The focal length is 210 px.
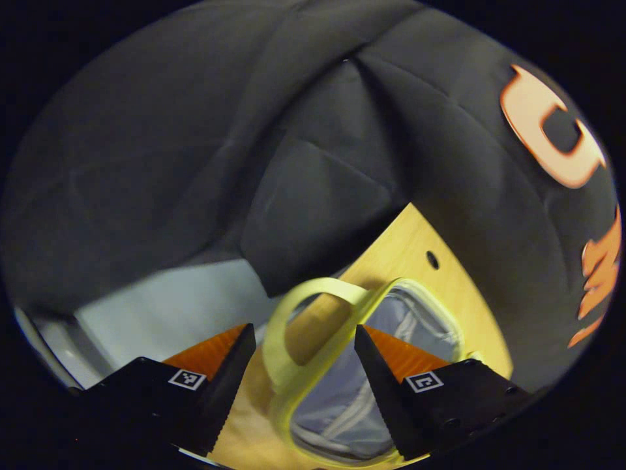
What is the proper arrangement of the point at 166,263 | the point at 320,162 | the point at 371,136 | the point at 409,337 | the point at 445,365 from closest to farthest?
the point at 445,365, the point at 409,337, the point at 371,136, the point at 320,162, the point at 166,263

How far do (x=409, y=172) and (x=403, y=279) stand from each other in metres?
0.43

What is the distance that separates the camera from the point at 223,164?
20.30 inches

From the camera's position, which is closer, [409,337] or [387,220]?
[409,337]

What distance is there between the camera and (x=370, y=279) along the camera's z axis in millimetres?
319

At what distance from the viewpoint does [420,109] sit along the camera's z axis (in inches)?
15.30

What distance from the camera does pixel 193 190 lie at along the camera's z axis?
0.52 metres

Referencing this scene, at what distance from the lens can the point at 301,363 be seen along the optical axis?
175mm

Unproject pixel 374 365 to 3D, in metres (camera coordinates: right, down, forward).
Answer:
(0.032, 0.076, 0.085)

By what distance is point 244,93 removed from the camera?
1.119 feet

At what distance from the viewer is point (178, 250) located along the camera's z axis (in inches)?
28.05

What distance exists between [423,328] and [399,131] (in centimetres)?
53.8

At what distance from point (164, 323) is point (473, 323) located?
122.6cm

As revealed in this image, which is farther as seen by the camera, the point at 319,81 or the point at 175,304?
the point at 175,304

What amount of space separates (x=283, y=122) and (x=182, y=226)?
50.5cm

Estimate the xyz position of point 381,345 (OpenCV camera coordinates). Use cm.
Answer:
(3.9, 7.1, 9.9)

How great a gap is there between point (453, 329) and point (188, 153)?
2.270 feet

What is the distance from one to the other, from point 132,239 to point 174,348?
2.020ft

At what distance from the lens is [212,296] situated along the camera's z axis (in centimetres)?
91.2

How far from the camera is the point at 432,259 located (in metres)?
0.48

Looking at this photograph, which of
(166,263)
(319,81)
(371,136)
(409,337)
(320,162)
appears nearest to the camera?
(409,337)

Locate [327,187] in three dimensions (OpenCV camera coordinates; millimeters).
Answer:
(48, -178, 666)

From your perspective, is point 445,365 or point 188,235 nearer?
point 445,365
